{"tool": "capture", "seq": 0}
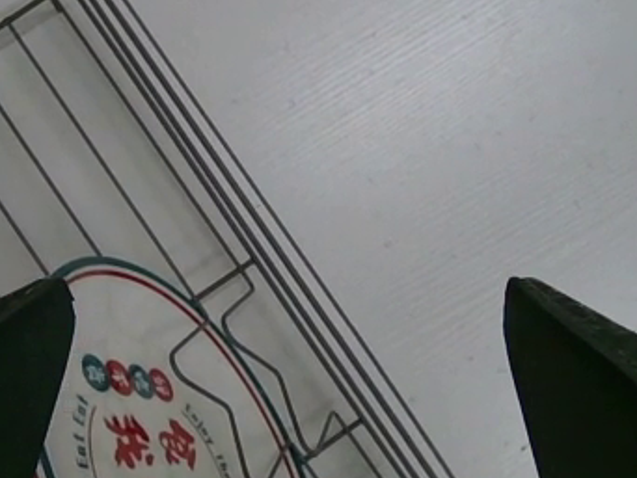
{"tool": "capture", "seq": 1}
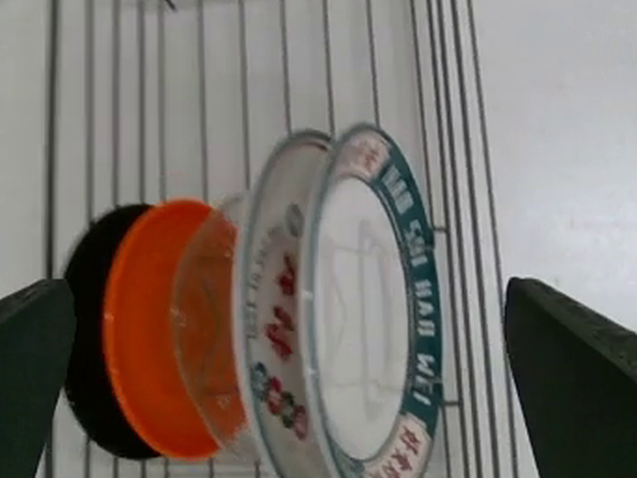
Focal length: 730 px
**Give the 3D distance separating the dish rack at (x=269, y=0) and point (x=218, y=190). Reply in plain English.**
Taking depth into account, the dish rack at (x=269, y=0) and point (x=218, y=190) are 14.6 cm apart.

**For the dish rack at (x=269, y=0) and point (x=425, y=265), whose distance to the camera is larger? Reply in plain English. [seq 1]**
Of the dish rack at (x=269, y=0) and point (x=425, y=265), the more distant from the viewpoint is the dish rack at (x=269, y=0).

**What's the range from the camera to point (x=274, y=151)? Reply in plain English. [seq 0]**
The depth of point (x=274, y=151) is 43.3 cm.

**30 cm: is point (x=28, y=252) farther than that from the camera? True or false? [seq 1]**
true

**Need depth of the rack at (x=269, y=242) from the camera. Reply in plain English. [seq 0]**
The rack at (x=269, y=242) lies at roughly 43.2 cm from the camera.

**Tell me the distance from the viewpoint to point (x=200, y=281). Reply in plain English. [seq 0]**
Measured from the camera, point (x=200, y=281) is 42.9 cm away.

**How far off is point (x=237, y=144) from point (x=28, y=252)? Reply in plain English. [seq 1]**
A string stretched from point (x=28, y=252) to point (x=237, y=144) would measure 17.5 cm.

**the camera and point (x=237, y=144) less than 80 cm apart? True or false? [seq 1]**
true

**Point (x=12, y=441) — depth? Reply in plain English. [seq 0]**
Relative to the camera, point (x=12, y=441) sits at a depth of 12.1 cm.

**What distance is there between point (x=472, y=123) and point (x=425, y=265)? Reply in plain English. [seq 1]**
Point (x=472, y=123) and point (x=425, y=265) sit about 12.4 cm from each other.

